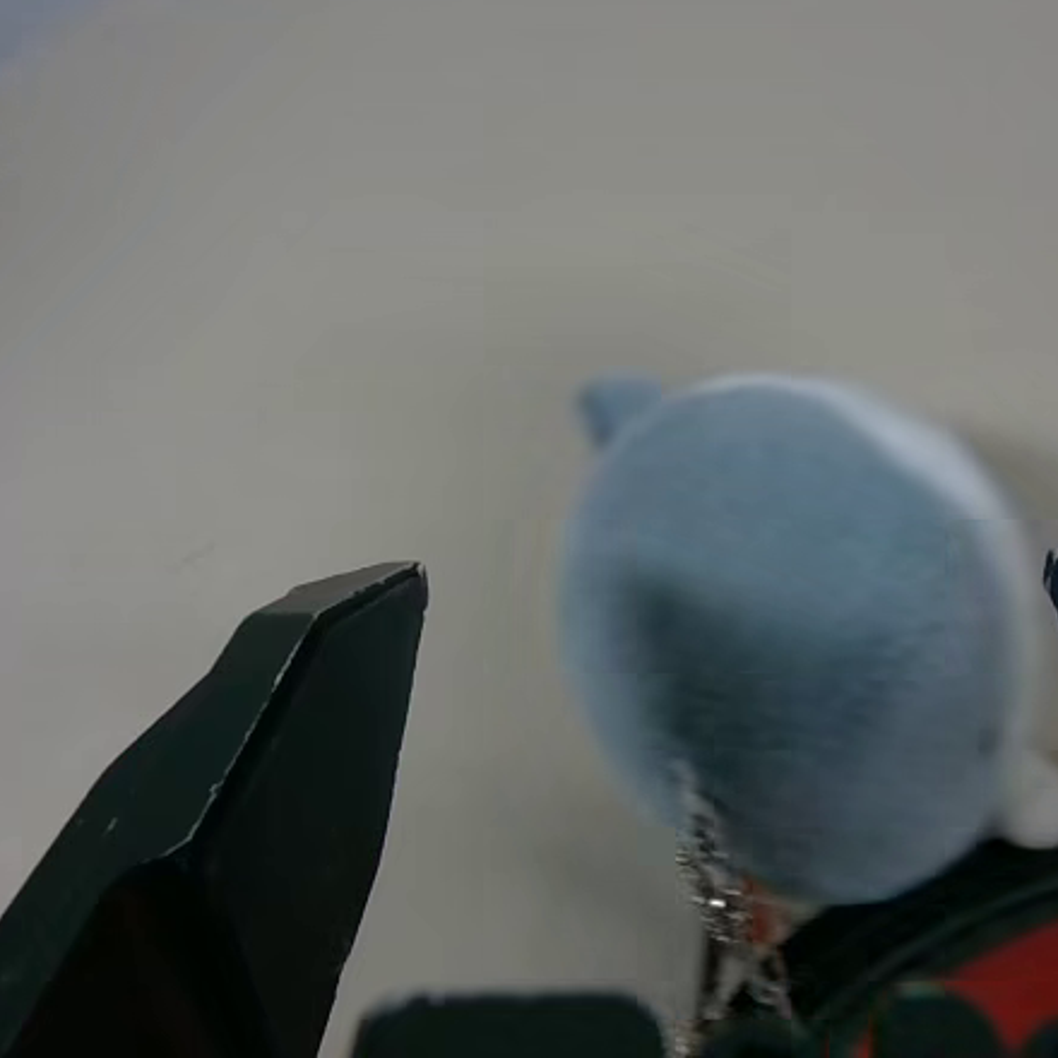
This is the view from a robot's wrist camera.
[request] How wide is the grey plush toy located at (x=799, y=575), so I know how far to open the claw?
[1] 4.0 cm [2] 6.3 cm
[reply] 2
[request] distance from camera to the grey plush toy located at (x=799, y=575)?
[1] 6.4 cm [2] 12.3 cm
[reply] 2
